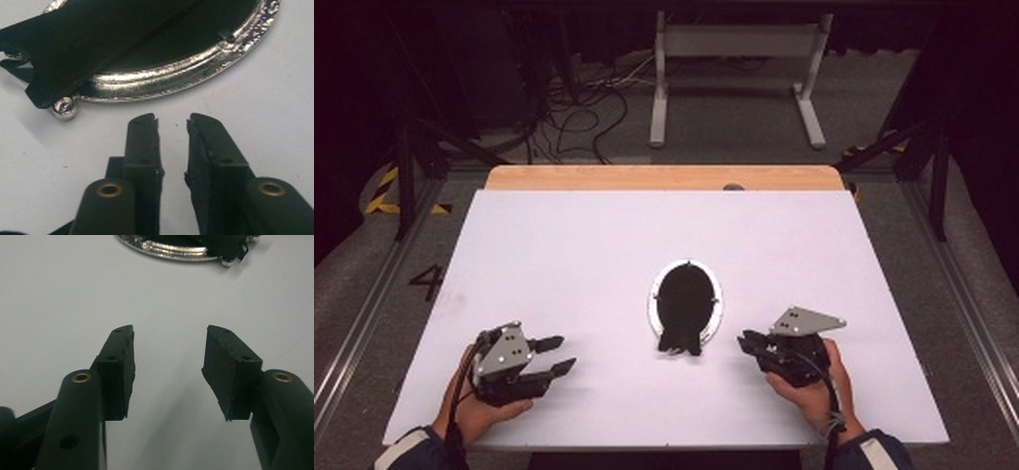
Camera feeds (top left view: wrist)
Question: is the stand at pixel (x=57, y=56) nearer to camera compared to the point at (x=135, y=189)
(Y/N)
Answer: N

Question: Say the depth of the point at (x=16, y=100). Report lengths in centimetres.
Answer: about 16.8 cm

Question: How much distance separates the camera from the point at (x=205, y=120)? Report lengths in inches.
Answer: about 3.8 in

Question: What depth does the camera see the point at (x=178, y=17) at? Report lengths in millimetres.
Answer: about 183 mm

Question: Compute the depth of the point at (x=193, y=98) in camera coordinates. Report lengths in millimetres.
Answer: about 169 mm

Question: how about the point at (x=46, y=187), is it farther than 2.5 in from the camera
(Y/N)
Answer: Y

